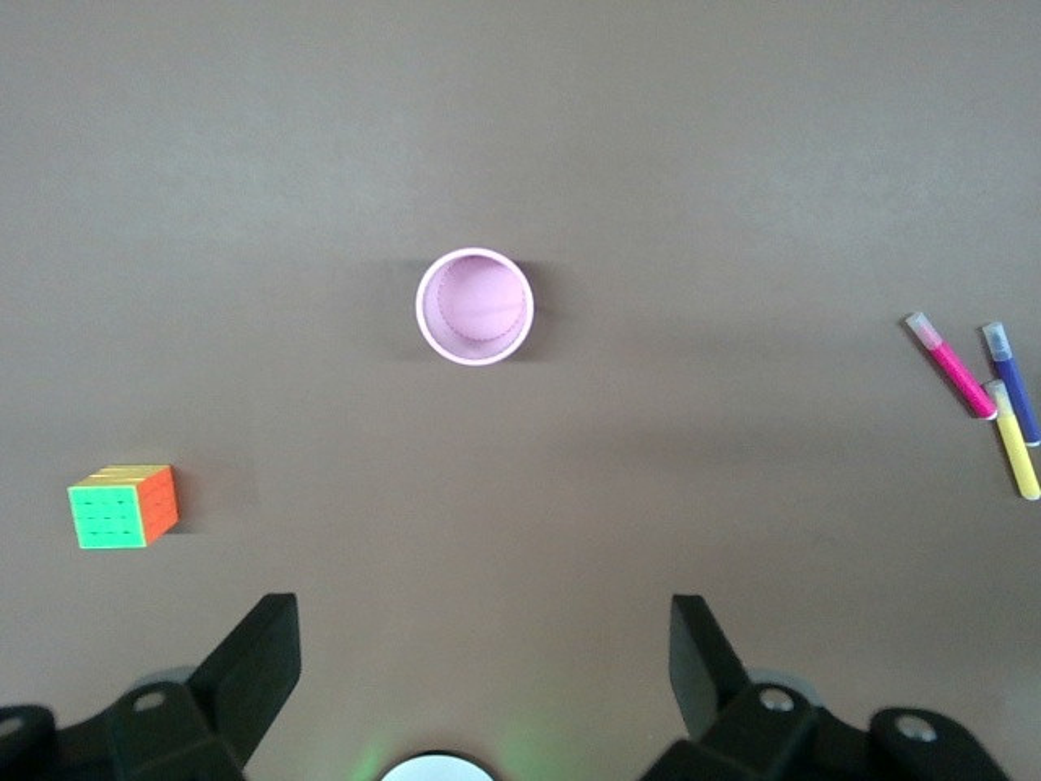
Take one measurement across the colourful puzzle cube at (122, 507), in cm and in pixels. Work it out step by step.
Actual span ≈ 7.6 cm
Edge pixels: (122, 466), (122, 547)
Span in the image = 547 - 466 = 81 px
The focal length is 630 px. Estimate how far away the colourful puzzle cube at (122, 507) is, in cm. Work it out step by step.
Depth = focal length * actual span / span in the image = 630 * 7.6 / 81 = 59.1 cm
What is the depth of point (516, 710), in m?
0.678
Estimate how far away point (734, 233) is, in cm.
56.9
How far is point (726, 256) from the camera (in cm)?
57.4
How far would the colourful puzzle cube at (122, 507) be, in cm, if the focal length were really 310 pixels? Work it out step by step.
Depth = focal length * actual span / span in the image = 310 * 7.6 / 81 = 29.1 cm
